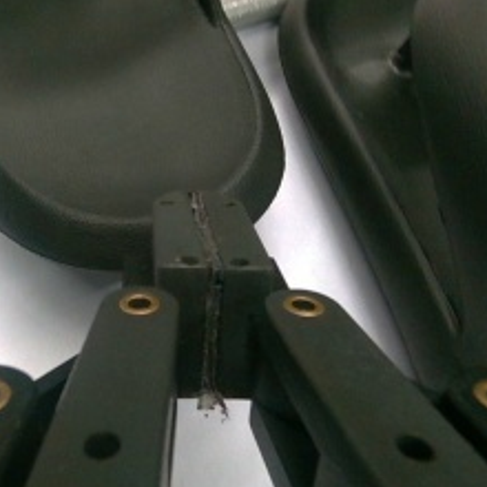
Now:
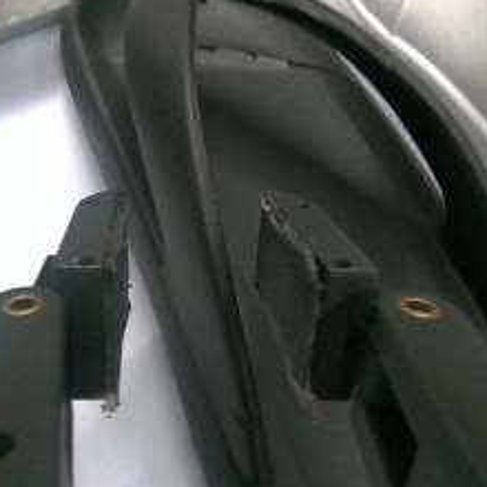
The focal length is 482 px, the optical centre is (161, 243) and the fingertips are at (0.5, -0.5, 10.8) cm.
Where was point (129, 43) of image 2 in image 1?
[420, 57]
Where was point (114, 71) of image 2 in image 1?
[350, 85]
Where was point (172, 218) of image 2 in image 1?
[482, 292]
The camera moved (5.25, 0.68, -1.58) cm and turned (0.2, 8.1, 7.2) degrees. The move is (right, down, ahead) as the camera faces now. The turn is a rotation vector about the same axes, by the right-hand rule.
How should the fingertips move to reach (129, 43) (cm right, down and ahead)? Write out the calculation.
In image 1: (420, 57)
Lens distortion: small
Corrected for the turn = (420, 57) rotated by (-0.2, -8.1, -7.2) degrees = (315, 45)
Shift in x = 315 - 129 = 186 px
Pixels from centre = 315 - 161 = 154 px
Depth = (focal length × move right - pixels from centre × move ahead) / shift = (482 × 5.25 - 154 × (-1.58)) / 186 = (2530.5 - (-243.32)) / 186 = 2773.82 / 186 = 14.9 cm
Right of the camera = (x - centre x) × depth / focal length = (129 - 161) × 14.9 / 482 = -1.0 cm
Down from the camera = (y - centre y) × depth / focal length = (43 - 243) × 14.9 / 482 = -6.2 cm
Offset = (right, down, depth) - fingertips = (-1.0, -6.2, 14.9) - (0.5, -0.5, 10.8) = (-1.5, -5.7, 4.1) cm
Is that point where the fingertips would close? no
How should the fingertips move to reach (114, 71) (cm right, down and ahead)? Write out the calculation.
In image 1: (350, 85)
Lens distortion: small
Corrected for the turn = (350, 85) rotated by (-0.2, -8.1, -7.2) degrees = (255, 76)
Shift in x = 255 - 114 = 141 px
Pixels from centre = 255 - 161 = 94 px
Depth = (focal length × move right - pixels from centre × move ahead) / shift = (482 × 5.25 - 94 × (-1.58)) / 141 = (2530.5 - (-148.52)) / 141 = 2679.02 / 141 = 19.0 cm
Right of the camera = (x - centre x) × depth / focal length = (114 - 161) × 19.0 / 482 = -1.9 cm
Down from the camera = (y - centre y) × depth / focal length = (71 - 243) × 19.0 / 482 = -6.8 cm
Offset = (right, down, depth) - fingertips = (-1.9, -6.8, 19.0) - (0.5, -0.5, 10.8) = (-2.4, -6.3, 8.2) cm
Is that point where the fingertips would close? no
